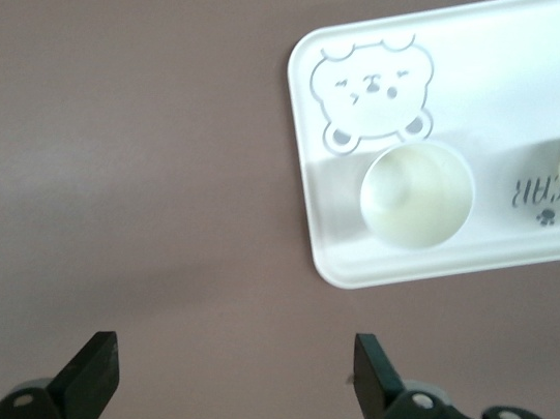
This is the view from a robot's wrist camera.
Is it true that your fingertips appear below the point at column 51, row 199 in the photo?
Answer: Yes.
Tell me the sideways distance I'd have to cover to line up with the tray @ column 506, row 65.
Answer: Right 21.5 centimetres.
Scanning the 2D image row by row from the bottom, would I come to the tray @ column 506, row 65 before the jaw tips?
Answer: No.
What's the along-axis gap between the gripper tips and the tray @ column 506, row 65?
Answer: 18.3 centimetres.
